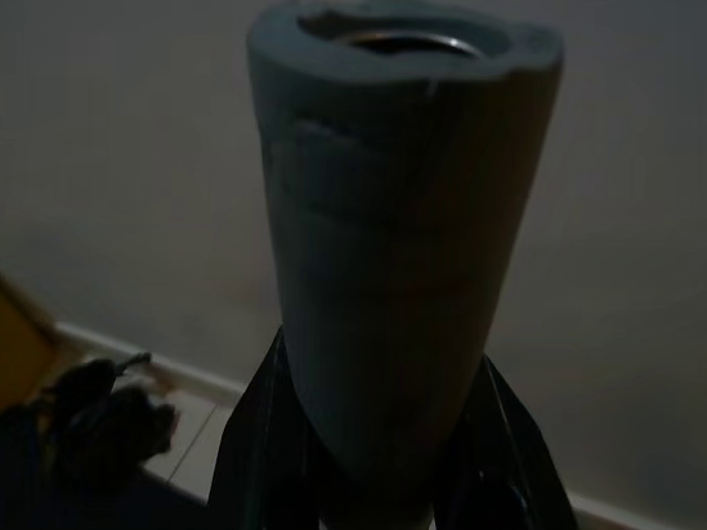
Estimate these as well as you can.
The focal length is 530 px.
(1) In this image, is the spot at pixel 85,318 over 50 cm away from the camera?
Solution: yes
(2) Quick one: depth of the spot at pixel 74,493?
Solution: The camera is 80.8 cm from the spot at pixel 74,493.
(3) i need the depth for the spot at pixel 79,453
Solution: Approximately 78.6 cm.
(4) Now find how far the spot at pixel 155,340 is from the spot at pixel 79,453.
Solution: It comes to 20.5 cm.
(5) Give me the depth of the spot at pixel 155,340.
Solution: About 81.0 cm.
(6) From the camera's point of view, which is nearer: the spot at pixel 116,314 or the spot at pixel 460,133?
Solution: The spot at pixel 460,133 is nearer.
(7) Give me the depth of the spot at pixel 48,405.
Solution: Somewhere near 82.2 cm.
